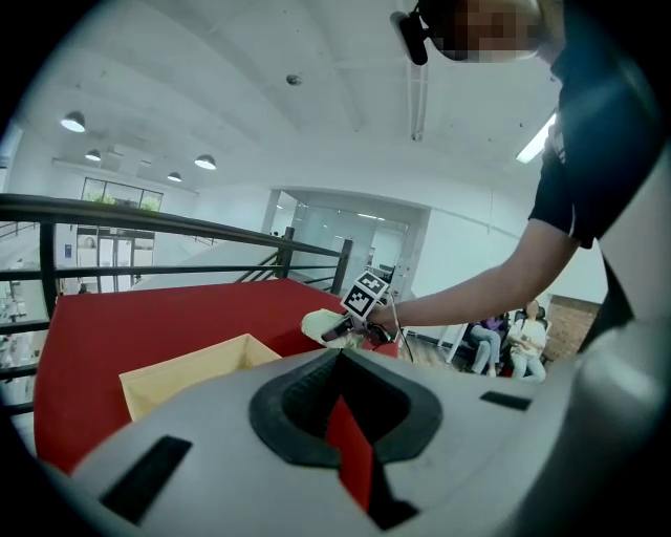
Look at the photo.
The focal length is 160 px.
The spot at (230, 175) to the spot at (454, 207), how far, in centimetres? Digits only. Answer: 606.7
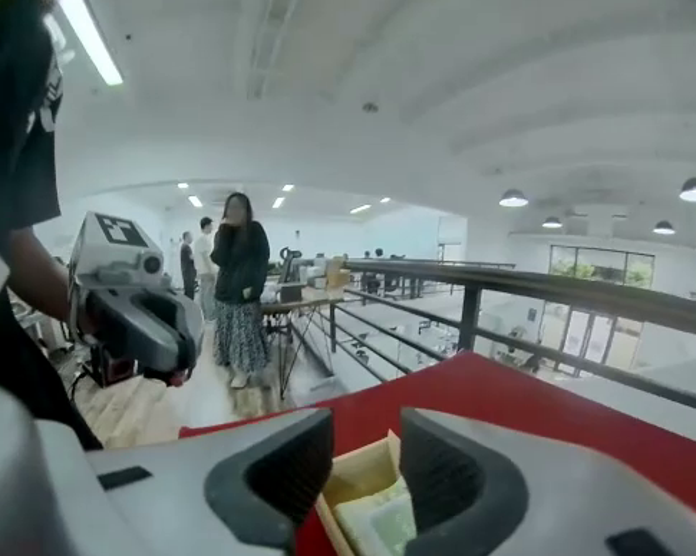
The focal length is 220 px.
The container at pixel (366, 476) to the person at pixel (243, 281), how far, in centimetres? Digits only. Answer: 159.6
